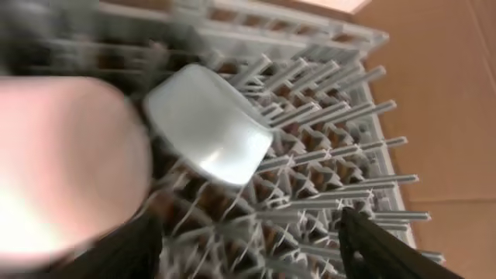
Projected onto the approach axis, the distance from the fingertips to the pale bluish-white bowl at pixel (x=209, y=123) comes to 11.0 cm.
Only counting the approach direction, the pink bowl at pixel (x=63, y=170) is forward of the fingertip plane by 3.6 cm.
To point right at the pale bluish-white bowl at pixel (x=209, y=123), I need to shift 2.8 cm to the left and 0.1 cm up.
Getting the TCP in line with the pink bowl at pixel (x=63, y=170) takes 9.3 cm to the left and 0.3 cm up.
